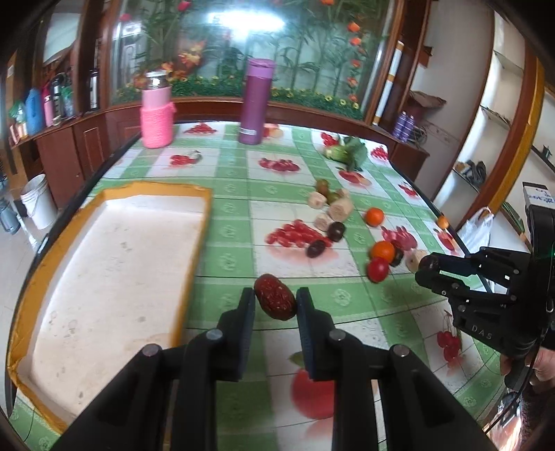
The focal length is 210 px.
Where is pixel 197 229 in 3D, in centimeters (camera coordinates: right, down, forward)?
(-9.8, -1.1, 25.7)

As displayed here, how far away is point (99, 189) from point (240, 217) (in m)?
0.272

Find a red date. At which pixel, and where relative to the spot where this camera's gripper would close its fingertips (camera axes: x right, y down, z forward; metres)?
(276, 301), offset (0.001, 0.000, -0.015)

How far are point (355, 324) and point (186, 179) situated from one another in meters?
0.334

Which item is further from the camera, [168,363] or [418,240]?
[418,240]

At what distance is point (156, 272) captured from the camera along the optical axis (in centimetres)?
20.3

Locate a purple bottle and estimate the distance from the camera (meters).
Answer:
(255, 100), 0.411 meters

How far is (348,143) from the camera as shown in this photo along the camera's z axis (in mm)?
490

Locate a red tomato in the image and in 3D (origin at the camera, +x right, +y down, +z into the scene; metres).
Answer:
(377, 270), at (0.128, 0.040, 0.241)

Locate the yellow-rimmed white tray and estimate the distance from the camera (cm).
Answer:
(104,256), 19.6 cm

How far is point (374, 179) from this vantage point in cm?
49.6

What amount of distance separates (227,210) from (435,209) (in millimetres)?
531

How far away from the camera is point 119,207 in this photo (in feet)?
0.836

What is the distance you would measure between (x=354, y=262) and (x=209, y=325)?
19.7 cm

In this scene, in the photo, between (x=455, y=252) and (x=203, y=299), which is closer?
(x=203, y=299)

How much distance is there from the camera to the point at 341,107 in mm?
1207

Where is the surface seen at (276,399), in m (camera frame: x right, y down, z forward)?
(0.002, 0.134, 0.140)

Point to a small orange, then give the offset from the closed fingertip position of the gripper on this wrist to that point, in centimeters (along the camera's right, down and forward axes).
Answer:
(442,221), offset (40.4, -7.6, 26.6)

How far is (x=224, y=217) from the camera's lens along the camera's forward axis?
286 millimetres

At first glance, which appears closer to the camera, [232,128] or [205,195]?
[205,195]

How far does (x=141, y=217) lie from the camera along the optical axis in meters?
0.253

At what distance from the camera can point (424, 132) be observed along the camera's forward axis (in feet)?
4.147

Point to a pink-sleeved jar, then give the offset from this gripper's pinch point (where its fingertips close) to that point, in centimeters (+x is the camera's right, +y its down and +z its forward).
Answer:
[156,108], offset (-25.4, -31.5, 21.4)
